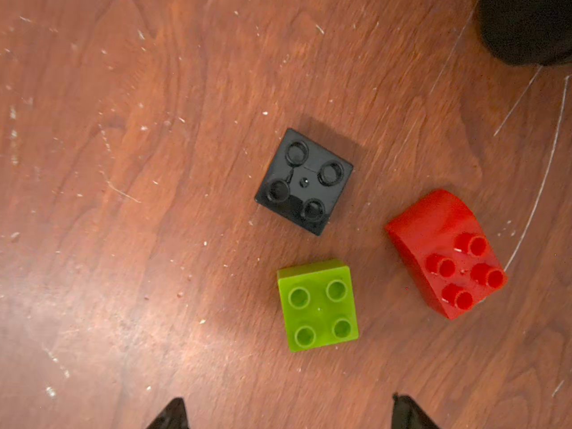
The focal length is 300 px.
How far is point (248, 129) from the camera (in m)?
0.14
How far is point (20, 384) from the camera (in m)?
0.14
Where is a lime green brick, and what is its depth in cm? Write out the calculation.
Pixel: (315, 287)
Edge pixels: (283, 311), (353, 298)
Size in the image = sqrt((353 - 283)**2 + (311 - 298)**2) = 71 px
True size ~ 3.1 cm
Distance = focal length * true size / size in the image = 300 * 3.1 / 71 = 13.1 cm
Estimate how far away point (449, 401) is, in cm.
16.4
